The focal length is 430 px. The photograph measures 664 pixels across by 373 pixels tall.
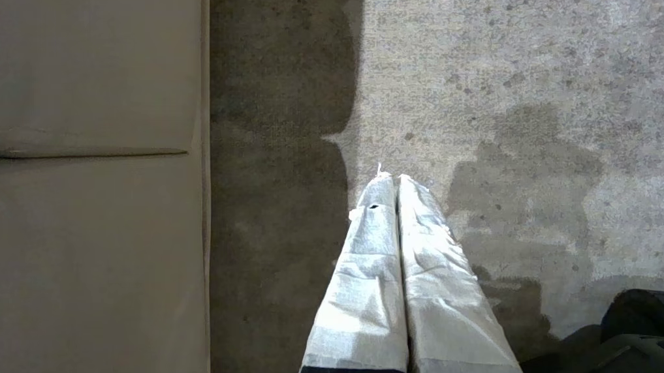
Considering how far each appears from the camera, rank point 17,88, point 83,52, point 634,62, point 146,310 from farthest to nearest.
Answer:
point 634,62
point 146,310
point 83,52
point 17,88

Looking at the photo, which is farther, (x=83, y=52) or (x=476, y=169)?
(x=476, y=169)

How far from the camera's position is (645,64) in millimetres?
479

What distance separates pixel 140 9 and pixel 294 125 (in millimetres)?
285

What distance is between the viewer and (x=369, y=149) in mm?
519

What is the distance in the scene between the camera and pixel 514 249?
1.682 ft

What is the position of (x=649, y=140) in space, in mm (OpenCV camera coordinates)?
(378, -55, 485)

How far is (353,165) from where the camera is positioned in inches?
20.58

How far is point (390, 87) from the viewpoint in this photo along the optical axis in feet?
1.676

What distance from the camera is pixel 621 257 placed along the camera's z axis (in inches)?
19.69

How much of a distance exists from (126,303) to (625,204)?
0.539 meters

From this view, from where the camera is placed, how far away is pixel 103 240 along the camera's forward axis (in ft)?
0.755

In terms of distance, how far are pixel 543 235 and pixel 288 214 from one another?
31.7cm

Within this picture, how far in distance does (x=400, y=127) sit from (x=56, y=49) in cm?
38.5

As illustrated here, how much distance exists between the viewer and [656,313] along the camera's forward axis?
0.423m

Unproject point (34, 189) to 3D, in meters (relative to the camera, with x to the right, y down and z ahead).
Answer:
(-0.125, 0.002, 0.185)

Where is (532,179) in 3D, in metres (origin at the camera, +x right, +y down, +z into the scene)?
(0.244, -0.009, 0.503)

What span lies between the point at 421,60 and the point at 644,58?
0.846 ft

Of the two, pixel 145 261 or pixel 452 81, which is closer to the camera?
pixel 145 261

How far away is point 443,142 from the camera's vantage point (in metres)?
0.510

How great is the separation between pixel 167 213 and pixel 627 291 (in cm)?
51.9

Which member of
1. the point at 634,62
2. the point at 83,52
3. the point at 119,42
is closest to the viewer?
the point at 83,52

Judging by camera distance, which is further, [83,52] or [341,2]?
[341,2]
